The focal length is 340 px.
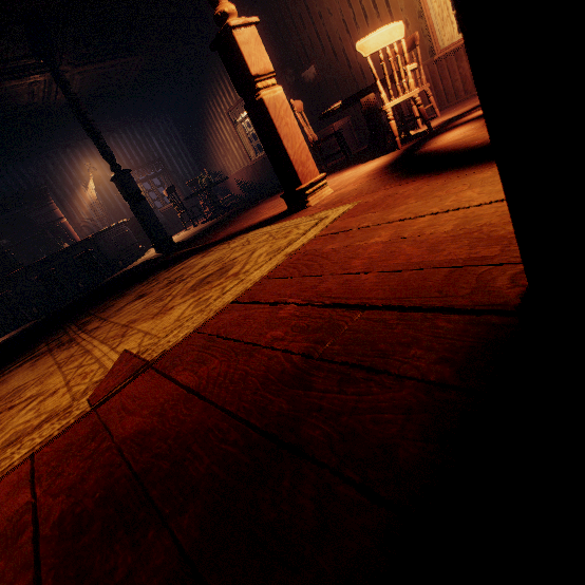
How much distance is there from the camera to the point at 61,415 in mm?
1339

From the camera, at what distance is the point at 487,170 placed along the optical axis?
66.6 inches

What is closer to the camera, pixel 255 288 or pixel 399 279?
pixel 399 279

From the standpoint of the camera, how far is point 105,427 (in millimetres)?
1135

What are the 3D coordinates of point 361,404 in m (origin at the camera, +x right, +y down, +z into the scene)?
(0.14, 0.23, 0.70)

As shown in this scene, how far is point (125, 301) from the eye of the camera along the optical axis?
3.04 m

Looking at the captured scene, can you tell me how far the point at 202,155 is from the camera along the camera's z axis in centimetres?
1194

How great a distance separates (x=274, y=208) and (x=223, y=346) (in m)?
3.47

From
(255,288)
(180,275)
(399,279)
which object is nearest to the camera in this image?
(399,279)

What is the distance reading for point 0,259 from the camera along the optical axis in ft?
23.0

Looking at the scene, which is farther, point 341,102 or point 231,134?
point 231,134

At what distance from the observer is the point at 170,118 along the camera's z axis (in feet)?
39.0

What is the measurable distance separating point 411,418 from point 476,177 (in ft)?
4.87

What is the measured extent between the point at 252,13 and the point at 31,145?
23.0 feet

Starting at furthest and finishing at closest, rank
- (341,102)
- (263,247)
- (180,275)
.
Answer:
1. (341,102)
2. (180,275)
3. (263,247)

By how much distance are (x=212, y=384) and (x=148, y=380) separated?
408 mm

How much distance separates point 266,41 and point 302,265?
8.30 metres

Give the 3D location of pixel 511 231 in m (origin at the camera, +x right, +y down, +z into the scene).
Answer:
(0.67, -0.19, 1.04)

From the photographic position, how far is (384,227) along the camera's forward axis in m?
1.64

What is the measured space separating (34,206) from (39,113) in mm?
2619

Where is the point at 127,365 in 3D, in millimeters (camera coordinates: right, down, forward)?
(-728, 323, 1489)

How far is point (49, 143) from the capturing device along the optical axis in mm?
9580

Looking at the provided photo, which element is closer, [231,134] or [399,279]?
[399,279]
